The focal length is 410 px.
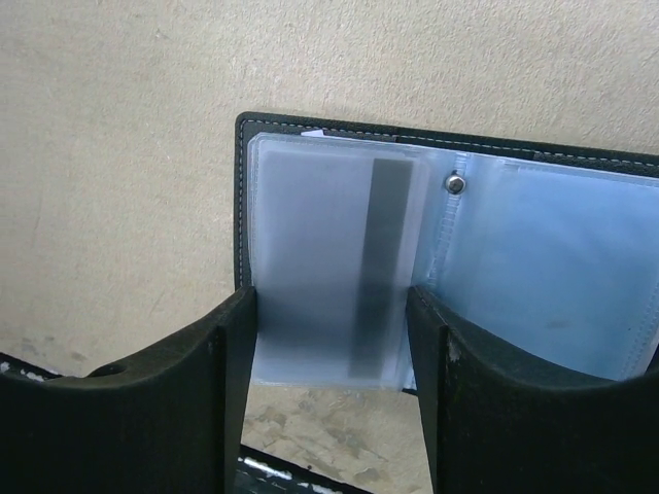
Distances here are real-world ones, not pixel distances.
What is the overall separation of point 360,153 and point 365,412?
115mm

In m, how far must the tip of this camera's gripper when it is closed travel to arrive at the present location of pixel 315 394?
0.06

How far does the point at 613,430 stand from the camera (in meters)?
0.04

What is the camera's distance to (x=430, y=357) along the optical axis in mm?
110

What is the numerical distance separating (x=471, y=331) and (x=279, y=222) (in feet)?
0.23

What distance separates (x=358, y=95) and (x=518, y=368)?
0.10 m

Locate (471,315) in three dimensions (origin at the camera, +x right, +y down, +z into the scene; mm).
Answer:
(47, 22, 142)

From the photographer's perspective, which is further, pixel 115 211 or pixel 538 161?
pixel 115 211

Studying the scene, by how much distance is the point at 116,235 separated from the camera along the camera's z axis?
184 millimetres

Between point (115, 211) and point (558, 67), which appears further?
point (115, 211)

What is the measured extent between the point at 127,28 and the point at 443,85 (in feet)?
0.39

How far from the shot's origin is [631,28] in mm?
110

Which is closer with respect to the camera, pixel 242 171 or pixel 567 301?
pixel 567 301

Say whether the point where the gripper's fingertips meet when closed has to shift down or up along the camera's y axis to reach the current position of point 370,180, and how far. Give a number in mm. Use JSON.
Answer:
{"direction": "up", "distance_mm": 39}

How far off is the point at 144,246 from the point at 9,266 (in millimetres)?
91

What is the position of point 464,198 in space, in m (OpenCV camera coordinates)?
(0.042, -0.018, 0.131)

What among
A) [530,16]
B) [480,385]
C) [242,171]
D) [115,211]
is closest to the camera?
[480,385]

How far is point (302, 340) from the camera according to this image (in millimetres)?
151

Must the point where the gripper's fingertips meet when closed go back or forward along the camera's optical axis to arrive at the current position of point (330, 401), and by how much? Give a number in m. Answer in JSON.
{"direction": "forward", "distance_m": 0.034}

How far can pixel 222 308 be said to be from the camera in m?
0.12

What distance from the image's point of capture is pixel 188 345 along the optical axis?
3.56 inches

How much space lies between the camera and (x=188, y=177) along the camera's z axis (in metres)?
0.16

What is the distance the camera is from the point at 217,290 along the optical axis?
179mm

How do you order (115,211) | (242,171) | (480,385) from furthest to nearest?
(115,211) → (242,171) → (480,385)

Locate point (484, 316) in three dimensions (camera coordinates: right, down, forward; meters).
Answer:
(0.052, 0.022, 0.140)

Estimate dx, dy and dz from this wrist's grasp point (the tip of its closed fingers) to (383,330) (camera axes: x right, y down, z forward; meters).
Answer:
(0.019, 0.013, 0.000)
